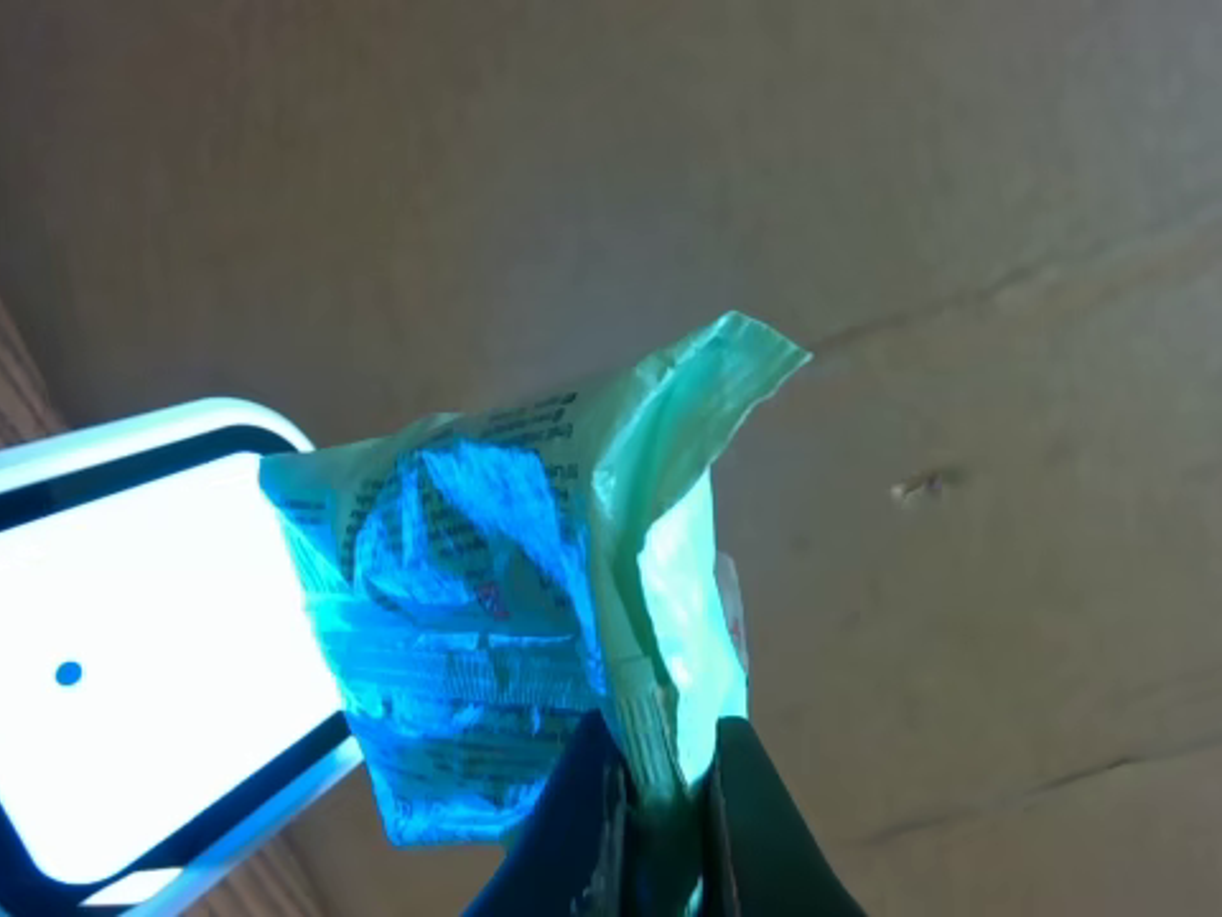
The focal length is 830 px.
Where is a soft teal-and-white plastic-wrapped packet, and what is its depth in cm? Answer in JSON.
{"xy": [502, 533], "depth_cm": 10.1}
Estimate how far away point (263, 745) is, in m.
0.166
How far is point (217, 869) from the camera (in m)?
0.152
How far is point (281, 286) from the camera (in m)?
0.243
